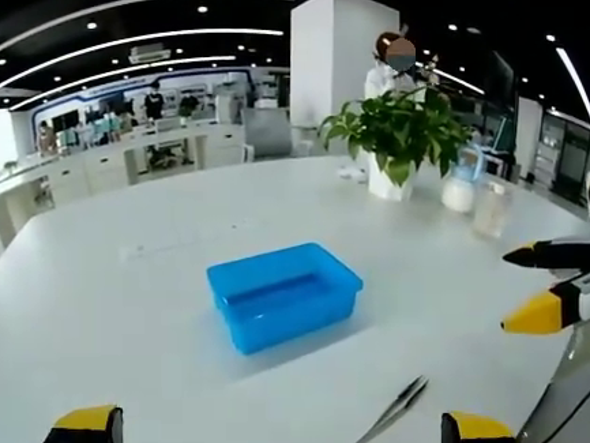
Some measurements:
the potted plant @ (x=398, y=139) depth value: 612 millimeters
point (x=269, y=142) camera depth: 2509 millimeters
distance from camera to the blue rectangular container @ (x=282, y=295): 394 millimeters
